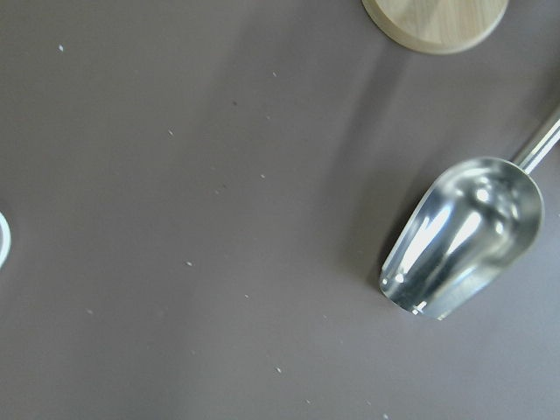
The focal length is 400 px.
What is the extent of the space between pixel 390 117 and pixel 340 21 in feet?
0.321

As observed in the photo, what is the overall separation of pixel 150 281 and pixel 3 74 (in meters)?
0.204

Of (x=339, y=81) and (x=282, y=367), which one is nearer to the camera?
(x=282, y=367)

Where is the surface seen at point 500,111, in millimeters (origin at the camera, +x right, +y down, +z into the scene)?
(205, -91, 379)

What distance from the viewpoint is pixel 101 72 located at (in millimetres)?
335

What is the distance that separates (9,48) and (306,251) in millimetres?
295

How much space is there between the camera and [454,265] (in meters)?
0.338

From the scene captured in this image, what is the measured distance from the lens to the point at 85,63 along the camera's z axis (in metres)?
0.334

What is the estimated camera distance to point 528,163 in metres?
0.328

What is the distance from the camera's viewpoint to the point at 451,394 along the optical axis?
1.165ft

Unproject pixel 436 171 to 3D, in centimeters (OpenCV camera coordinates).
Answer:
(14.1, -3.3, 36.7)

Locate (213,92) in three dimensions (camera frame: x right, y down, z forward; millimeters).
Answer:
(-57, -99, 346)

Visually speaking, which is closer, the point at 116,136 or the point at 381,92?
the point at 116,136

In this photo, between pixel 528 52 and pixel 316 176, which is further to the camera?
pixel 528 52

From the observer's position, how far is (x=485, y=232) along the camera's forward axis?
1.118 feet

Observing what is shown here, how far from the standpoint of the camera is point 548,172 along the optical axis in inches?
15.03

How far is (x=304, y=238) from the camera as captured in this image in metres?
0.347

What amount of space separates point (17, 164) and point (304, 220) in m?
0.235

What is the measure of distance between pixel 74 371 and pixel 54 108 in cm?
21.0

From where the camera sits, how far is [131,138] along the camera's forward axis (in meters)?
0.334

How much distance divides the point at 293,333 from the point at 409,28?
0.944 ft
